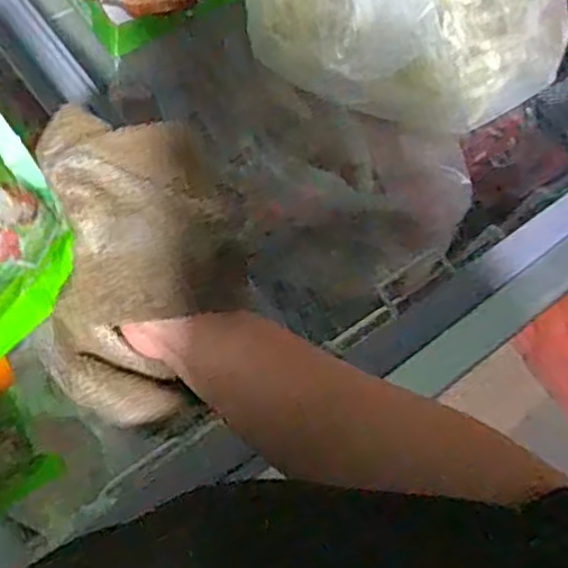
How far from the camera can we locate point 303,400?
16.37 inches

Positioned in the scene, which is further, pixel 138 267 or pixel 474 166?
pixel 474 166

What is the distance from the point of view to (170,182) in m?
0.372

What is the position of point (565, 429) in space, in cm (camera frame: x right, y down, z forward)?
(56.4, 29.4, 160.5)

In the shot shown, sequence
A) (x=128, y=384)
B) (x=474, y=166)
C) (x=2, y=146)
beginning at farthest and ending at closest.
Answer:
(x=474, y=166), (x=128, y=384), (x=2, y=146)

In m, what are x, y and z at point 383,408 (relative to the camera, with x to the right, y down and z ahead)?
(0.053, 0.068, 0.420)

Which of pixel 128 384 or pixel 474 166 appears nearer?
pixel 128 384

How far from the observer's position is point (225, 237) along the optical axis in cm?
84.1

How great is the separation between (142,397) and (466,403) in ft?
4.537

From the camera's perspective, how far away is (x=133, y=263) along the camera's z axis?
0.350 m

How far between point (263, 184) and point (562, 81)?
20.15 inches

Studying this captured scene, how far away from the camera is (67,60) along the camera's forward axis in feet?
2.314

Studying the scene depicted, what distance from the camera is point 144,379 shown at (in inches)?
15.99

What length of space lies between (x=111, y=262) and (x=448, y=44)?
482mm

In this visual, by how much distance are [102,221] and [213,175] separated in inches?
19.09

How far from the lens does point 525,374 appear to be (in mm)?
1581

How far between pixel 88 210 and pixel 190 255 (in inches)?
19.16

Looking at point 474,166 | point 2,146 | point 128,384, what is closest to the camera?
point 2,146

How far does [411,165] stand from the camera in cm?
81.9

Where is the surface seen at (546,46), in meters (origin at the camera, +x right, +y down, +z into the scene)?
(0.268, -0.250, 0.786)

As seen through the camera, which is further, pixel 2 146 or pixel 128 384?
pixel 128 384

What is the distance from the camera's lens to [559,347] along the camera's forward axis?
4.851 feet

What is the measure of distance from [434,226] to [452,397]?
926 mm
